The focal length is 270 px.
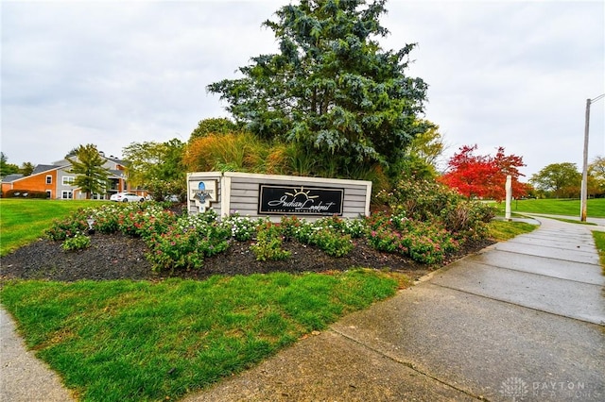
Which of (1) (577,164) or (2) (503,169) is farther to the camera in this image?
(1) (577,164)

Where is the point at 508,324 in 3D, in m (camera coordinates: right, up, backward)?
(1.84, -1.10, -2.44)

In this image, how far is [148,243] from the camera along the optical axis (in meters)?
3.68

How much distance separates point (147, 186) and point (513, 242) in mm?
9866

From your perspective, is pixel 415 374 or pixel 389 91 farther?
pixel 389 91

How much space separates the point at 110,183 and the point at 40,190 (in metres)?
17.9

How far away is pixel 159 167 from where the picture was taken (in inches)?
535

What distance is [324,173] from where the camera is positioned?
6.33 m

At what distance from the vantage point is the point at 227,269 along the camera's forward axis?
3.49 m

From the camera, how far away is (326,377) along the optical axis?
5.48 feet

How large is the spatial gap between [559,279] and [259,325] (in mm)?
4245

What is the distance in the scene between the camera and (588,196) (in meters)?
39.8

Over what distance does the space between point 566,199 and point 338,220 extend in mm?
47039

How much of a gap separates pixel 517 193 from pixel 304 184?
1242 cm

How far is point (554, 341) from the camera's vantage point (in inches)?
85.7

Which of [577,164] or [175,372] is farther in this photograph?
[577,164]

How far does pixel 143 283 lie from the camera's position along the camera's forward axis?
2.95 m

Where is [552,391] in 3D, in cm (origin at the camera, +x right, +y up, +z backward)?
(146, -112, -160)

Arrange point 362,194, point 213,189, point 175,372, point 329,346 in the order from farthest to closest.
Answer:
point 362,194, point 213,189, point 329,346, point 175,372

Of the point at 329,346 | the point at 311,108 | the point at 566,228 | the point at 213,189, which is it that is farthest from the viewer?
the point at 566,228

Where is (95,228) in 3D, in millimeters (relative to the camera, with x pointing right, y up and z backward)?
(-3673, -494, -4836)

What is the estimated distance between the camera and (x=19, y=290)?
2.85m

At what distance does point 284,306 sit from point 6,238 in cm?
588
